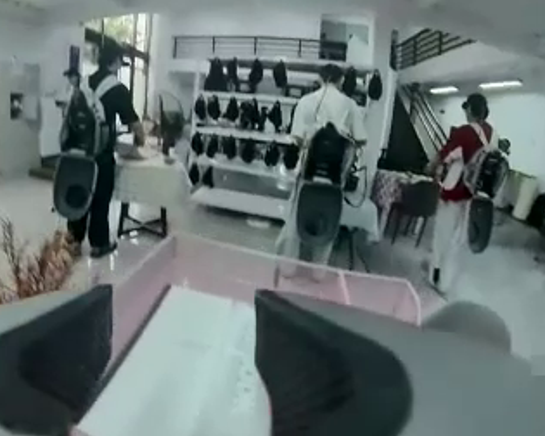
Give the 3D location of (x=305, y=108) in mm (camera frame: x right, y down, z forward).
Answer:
(262, -765, 1810)

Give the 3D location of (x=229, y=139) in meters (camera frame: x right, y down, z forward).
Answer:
(-0.444, -0.845, 2.726)

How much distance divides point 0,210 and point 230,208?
2.722 m

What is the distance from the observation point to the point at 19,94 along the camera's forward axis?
2392 mm

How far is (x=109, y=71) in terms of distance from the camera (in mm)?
1423

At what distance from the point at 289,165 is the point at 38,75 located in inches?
163.18

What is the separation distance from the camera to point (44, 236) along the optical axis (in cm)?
187.7

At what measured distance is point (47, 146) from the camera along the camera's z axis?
337.7 centimetres

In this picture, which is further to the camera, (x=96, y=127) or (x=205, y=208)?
(x=205, y=208)

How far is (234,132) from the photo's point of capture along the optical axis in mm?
2701

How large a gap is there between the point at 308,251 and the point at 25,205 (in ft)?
10.328

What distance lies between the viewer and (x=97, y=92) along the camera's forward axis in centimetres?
140.1

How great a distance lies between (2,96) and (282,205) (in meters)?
4.274

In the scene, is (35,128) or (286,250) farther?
(35,128)

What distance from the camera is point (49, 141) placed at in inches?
133.52

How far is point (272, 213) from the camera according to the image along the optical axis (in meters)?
3.106

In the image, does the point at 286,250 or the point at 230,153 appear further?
the point at 230,153
